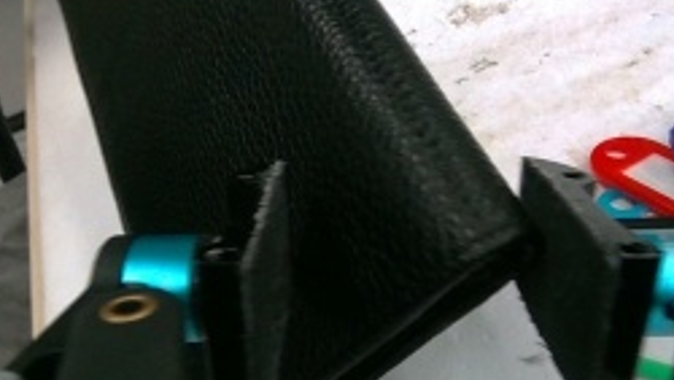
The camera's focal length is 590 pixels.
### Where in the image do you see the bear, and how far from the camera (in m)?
I can't spot any bear.

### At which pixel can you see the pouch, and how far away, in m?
(327, 130), 0.112 metres

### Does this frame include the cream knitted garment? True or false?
False

